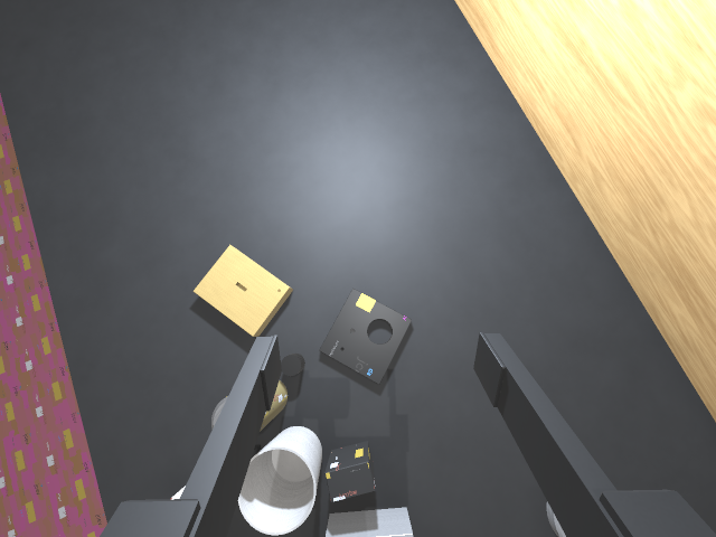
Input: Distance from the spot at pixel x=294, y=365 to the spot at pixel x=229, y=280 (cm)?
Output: 16
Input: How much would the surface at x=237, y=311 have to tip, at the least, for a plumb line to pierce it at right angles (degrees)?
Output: 0
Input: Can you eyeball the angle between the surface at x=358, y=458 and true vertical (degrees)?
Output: 1
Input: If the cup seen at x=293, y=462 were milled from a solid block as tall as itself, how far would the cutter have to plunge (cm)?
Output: 10
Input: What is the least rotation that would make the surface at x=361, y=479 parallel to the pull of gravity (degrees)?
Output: 90
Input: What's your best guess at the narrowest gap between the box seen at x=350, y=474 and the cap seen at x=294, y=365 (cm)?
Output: 12
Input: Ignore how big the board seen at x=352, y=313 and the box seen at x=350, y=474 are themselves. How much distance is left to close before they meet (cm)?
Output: 8
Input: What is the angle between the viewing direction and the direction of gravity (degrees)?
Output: 11
